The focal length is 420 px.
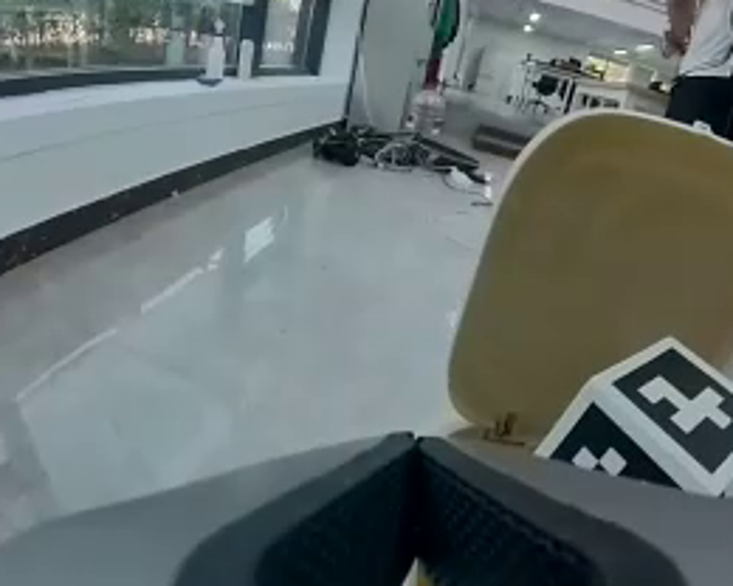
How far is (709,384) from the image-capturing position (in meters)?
0.147

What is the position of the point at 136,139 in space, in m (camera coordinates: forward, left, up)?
(1.268, 0.766, 0.485)

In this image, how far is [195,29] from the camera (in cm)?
174.5

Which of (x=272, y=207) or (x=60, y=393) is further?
(x=272, y=207)

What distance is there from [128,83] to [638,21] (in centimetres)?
498.1

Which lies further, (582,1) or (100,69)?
(582,1)

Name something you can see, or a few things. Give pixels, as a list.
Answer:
- cream lid (624, 266)

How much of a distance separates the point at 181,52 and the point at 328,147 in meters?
0.918

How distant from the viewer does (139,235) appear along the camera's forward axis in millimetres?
1266

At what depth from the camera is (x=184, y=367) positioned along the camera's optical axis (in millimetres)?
867

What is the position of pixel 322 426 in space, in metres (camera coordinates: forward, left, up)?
(0.812, 0.085, -0.257)

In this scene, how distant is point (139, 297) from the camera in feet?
3.351

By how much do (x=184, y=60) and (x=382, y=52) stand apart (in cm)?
148.6

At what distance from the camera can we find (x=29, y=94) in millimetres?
1059

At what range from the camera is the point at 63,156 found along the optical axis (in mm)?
1018

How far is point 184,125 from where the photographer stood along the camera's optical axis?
4.834 feet

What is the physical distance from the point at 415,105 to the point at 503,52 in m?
2.374

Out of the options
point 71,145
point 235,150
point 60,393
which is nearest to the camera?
point 60,393
